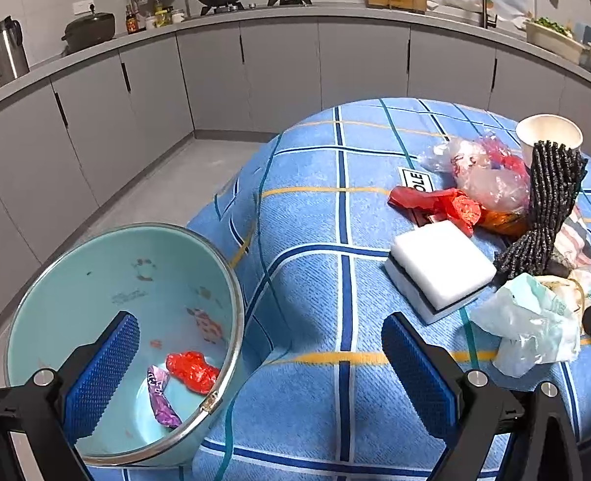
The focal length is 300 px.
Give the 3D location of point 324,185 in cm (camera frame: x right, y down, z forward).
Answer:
(2.7, -5.1, 27.6)

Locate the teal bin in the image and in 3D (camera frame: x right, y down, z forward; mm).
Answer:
(122,301), at (-199, 73, 305)

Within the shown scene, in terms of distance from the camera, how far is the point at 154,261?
0.958 feet

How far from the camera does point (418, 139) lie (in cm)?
36.1

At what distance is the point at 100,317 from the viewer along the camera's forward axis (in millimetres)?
288

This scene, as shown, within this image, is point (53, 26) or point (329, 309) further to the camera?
point (53, 26)

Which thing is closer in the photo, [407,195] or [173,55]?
[407,195]

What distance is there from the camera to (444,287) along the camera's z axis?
0.152 metres

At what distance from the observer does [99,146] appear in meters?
1.102

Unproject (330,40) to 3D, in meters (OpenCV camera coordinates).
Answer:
(0.196, -0.937, 1.198)

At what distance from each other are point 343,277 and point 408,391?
0.348ft

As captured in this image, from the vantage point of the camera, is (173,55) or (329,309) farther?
(173,55)

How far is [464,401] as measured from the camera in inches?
2.43

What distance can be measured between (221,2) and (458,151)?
5.753ft

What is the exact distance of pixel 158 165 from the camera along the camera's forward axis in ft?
5.104

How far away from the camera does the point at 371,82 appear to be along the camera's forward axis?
1.289 m

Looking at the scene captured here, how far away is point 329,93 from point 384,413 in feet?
4.963

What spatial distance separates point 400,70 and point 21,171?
166.8cm
